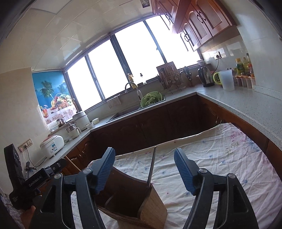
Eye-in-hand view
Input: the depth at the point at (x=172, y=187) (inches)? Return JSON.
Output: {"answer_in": 10.8}
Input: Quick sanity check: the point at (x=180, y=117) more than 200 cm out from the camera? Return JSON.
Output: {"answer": false}
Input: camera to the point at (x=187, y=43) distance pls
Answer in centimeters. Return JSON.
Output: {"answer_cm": 114.8}
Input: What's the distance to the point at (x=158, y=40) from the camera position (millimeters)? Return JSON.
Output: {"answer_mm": 1479}
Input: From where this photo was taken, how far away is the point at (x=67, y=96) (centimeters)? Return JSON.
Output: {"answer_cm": 186.4}
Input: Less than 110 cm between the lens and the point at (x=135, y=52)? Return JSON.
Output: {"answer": false}
